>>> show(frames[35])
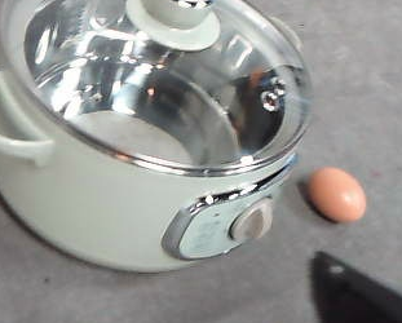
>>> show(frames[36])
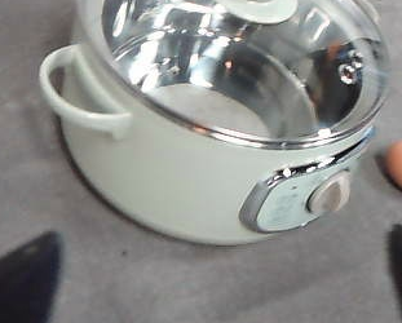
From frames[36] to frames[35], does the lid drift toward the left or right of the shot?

Left

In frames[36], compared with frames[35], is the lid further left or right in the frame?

Right

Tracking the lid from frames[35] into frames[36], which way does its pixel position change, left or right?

Right

